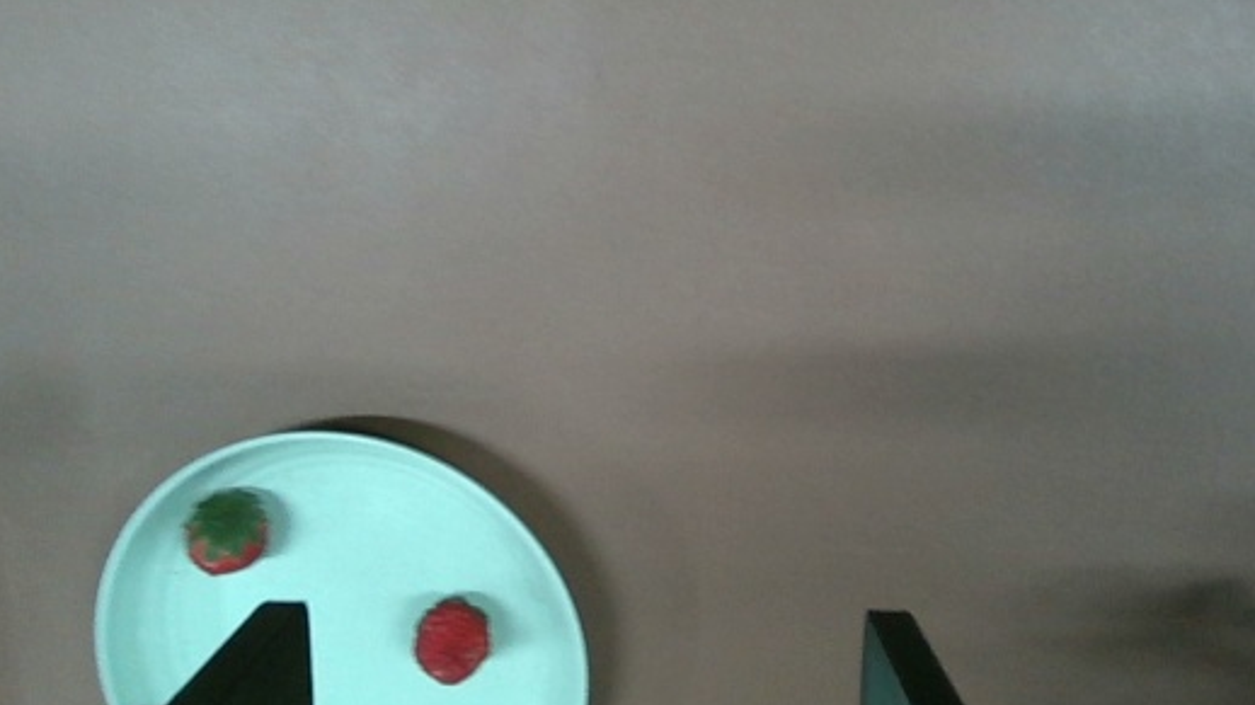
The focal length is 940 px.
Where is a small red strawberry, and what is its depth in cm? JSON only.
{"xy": [454, 631], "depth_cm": 36.5}
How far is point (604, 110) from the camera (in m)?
0.35
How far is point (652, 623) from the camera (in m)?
0.39
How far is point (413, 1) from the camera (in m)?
0.34
